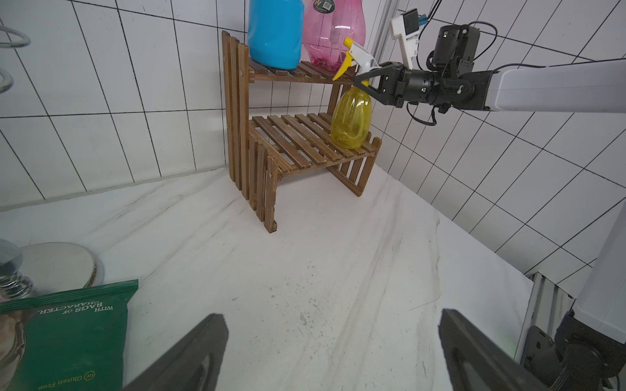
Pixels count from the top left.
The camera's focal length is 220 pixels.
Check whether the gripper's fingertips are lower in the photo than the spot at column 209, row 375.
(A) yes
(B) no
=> B
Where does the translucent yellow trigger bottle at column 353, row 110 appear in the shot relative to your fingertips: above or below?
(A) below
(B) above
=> B
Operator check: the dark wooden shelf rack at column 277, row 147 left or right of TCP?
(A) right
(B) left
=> B
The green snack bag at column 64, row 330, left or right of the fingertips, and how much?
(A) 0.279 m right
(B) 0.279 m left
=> B
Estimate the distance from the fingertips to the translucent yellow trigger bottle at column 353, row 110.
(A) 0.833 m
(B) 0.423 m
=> B
